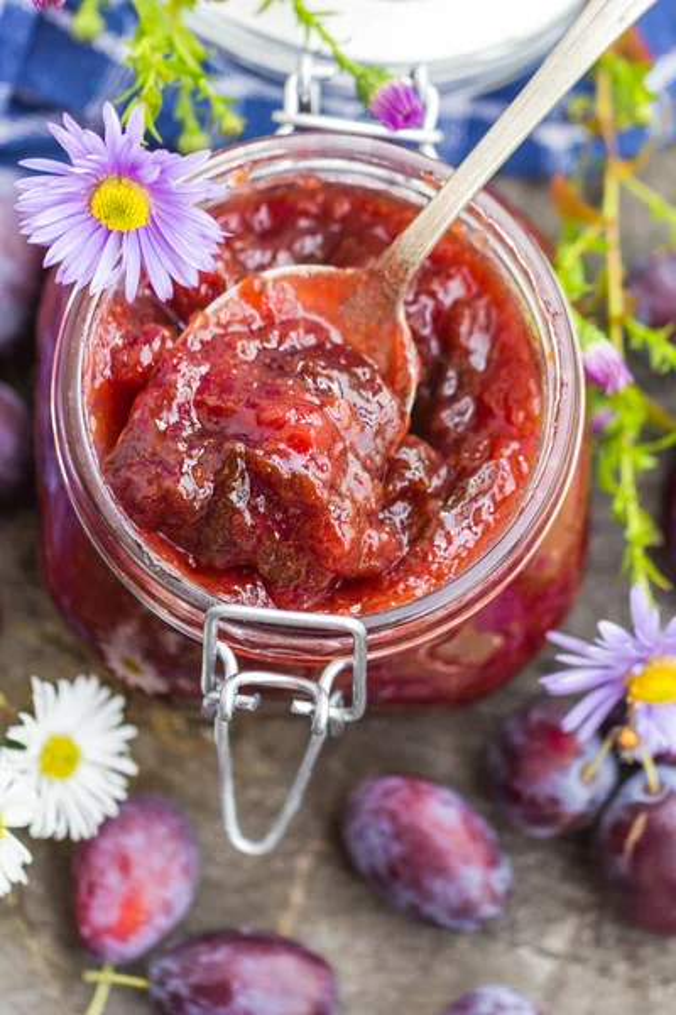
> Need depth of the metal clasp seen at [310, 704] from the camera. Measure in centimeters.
Approximately 36.2cm.
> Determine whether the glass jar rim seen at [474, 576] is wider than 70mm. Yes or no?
Yes.
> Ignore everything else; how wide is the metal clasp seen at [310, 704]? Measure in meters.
Approximately 0.029m.
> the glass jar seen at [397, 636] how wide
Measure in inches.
Approximately 4.2in.
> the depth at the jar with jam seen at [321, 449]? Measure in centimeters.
Approximately 34.3cm.
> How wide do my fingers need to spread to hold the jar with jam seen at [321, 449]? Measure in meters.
Approximately 0.106m.
